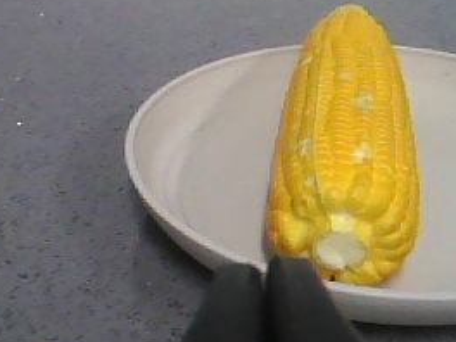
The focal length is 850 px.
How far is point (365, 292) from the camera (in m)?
0.246
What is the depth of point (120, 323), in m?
0.269
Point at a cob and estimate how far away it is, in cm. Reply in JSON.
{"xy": [342, 196], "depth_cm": 26.5}
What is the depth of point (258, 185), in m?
0.331
